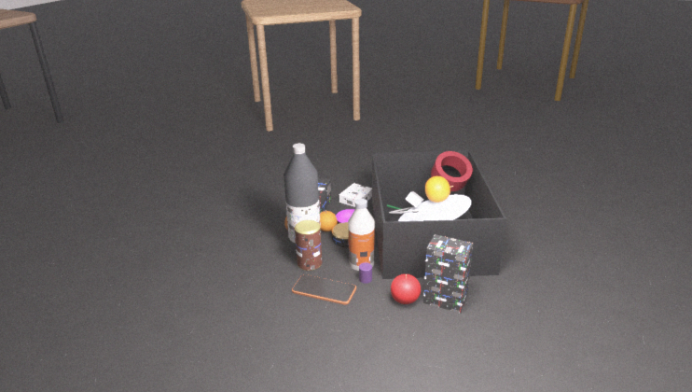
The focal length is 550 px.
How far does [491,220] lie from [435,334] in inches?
12.22

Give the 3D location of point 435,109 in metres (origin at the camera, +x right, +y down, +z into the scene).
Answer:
(0.406, -0.389, 2.462)

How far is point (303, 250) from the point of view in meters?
1.410

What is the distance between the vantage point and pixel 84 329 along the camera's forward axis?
126.9 centimetres

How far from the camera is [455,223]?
1330mm

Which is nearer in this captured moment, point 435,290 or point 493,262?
point 435,290

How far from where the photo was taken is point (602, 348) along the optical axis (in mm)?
1182

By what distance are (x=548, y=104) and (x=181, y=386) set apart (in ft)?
6.680

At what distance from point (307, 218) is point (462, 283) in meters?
0.437

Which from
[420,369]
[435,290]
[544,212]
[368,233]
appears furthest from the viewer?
[544,212]

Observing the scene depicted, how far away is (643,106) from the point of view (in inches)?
96.16

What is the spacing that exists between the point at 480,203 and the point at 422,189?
23.6 cm

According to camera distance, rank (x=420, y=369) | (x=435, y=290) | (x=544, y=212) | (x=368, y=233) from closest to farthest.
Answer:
(x=420, y=369) < (x=435, y=290) < (x=368, y=233) < (x=544, y=212)

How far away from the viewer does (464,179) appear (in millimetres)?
1531

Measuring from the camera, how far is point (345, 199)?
173.3 cm

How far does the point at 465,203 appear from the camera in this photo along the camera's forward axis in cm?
144.0

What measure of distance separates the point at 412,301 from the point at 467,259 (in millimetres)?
172

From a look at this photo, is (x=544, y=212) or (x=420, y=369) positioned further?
(x=544, y=212)

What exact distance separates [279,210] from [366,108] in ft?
3.081

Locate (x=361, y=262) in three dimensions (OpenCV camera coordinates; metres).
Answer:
(0.040, 0.173, 1.427)

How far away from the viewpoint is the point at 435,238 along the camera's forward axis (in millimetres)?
1276

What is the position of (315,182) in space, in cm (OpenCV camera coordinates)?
(-7.8, -3.5, 141.5)

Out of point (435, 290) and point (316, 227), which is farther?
point (316, 227)
